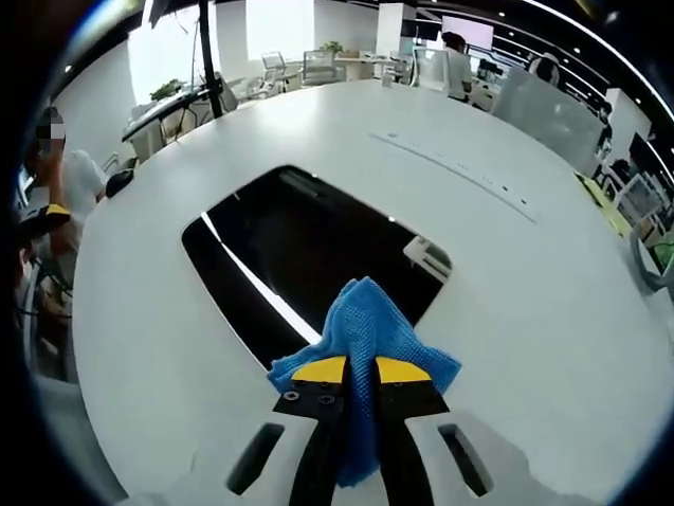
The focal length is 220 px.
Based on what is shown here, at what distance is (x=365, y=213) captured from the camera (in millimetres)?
213

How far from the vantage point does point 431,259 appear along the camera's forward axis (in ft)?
0.582

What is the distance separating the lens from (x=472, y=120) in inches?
18.47

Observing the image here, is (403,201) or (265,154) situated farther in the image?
(265,154)

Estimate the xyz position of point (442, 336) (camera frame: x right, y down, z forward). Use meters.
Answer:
(0.077, 0.061, 0.143)

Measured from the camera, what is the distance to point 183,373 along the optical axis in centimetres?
12.6

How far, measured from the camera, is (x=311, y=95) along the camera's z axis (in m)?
0.555

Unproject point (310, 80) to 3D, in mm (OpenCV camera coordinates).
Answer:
(-419, -2510, 2537)

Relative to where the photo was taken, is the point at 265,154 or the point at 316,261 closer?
the point at 316,261

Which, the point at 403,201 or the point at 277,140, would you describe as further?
the point at 277,140

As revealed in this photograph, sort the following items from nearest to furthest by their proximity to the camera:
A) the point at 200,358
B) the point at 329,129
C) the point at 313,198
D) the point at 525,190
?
the point at 200,358, the point at 313,198, the point at 525,190, the point at 329,129

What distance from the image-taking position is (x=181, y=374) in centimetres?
12.5

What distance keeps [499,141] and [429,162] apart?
1.048ft

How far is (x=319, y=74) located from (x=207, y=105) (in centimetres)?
265.1

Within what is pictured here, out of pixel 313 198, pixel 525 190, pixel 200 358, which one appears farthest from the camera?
pixel 525 190

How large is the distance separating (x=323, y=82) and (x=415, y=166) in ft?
10.859

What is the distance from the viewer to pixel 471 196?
0.791 feet

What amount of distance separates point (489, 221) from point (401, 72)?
4611mm

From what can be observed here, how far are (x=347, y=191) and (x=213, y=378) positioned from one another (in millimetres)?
223

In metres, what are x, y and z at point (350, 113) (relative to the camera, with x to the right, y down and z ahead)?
(0.027, -0.304, 0.420)

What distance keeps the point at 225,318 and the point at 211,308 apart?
0.022 metres

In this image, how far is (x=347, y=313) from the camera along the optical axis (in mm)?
123

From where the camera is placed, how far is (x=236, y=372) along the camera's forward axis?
131 mm
